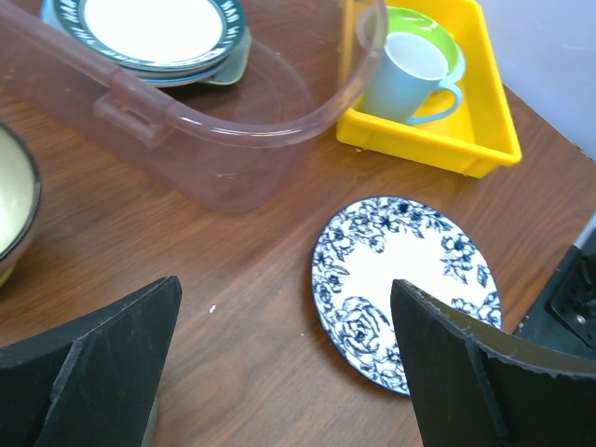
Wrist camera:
Tell which is farther away: the spot at <314, 127> or the spot at <147, 378>. -> the spot at <314, 127>
Quick one: depth of the spot at <38, 59>? No need to be exact. -> 29 cm
How far does the spot at <412, 137> lie from the point of view of this shot? No need to be exact. -> 44 cm
What's the depth to the spot at <242, 333>? No need to be exact. -> 34 cm
From where this photo was taken, how far away is the spot at <130, 410>? No need to be exact. -> 10 cm
The spot at <408, 160> is how far from the camera? No need to be exact. -> 50 cm
